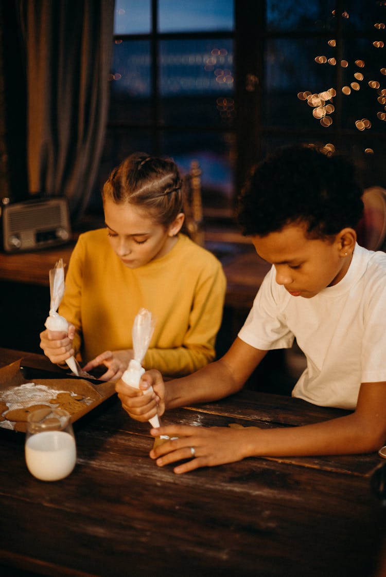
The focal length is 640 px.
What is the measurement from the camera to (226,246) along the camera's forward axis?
3.11 meters

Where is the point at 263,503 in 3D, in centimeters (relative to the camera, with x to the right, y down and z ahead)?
(13, 38, 115)

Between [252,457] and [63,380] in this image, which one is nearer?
[252,457]

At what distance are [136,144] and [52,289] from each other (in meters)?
2.34

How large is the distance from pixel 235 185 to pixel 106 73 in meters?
0.87

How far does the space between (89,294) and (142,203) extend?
0.42 metres

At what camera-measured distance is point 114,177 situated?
5.99 feet

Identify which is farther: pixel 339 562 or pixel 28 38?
pixel 28 38

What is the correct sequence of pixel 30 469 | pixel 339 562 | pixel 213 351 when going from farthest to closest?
pixel 213 351
pixel 30 469
pixel 339 562

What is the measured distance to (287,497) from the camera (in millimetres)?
1166

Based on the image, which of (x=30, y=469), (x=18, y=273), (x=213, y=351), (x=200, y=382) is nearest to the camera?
(x=30, y=469)

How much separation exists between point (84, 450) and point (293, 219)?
0.63m

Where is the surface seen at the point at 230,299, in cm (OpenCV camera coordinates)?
(15, 4, 256)

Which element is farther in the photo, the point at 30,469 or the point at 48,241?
the point at 48,241

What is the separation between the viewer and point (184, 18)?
3.29m

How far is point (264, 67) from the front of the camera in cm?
320

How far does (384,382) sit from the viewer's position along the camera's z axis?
52.4 inches

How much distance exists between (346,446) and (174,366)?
71 centimetres

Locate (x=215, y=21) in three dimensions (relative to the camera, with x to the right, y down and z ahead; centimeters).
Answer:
(11, -136, 326)

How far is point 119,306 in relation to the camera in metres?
2.04

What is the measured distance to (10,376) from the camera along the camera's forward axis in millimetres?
1605

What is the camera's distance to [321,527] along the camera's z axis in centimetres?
108

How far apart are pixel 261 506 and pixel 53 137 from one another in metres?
2.72
